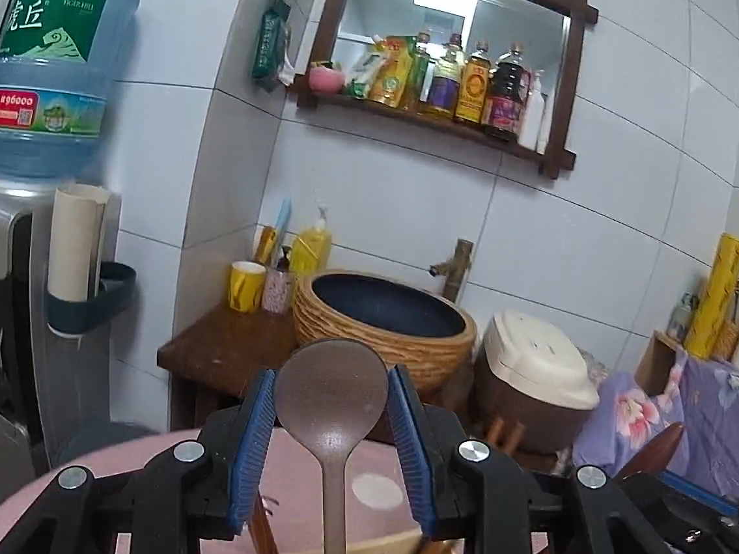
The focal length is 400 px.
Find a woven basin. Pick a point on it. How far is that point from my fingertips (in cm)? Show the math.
Where the fingertips would meet: at (331, 378), depth ≈ 13.1 cm
Woven basin: at (402, 338), depth ≈ 64.1 cm
Ahead = object depth − fingertip depth = 64.1 − 13.1 = 51.0 cm
Right of the fingertips ≈ 11.4 cm
Down from the fingertips ≈ 7.0 cm
Distance = √(ahead² + right² + down²) = √(51.0² + 11.4² + 7.0²) = 52.7 cm
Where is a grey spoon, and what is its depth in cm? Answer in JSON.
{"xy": [333, 385], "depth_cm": 11.9}
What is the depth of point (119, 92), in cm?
64.9
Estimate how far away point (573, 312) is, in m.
0.998
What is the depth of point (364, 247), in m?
1.050
